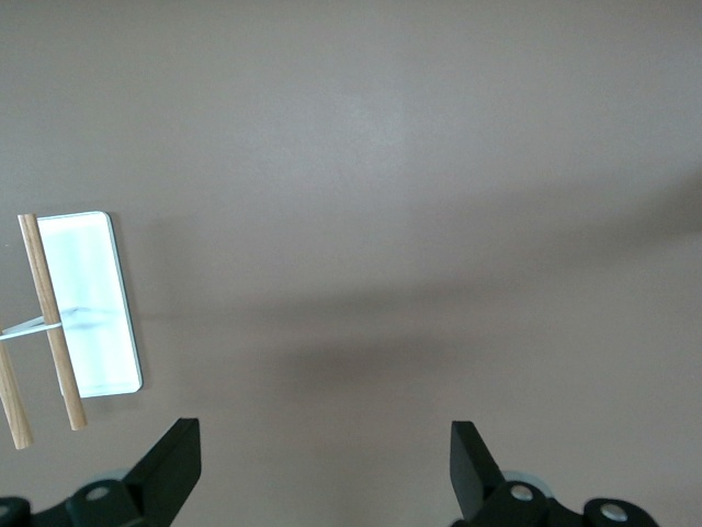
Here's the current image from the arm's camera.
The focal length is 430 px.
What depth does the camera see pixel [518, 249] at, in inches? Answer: 21.2 inches
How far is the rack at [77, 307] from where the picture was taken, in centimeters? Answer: 54.2 centimeters
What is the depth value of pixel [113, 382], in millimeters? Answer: 561 millimeters
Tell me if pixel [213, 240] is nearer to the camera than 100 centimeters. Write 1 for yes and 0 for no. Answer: 1
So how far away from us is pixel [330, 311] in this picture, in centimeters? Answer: 55.2 centimeters
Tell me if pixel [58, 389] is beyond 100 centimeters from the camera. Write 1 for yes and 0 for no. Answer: 0
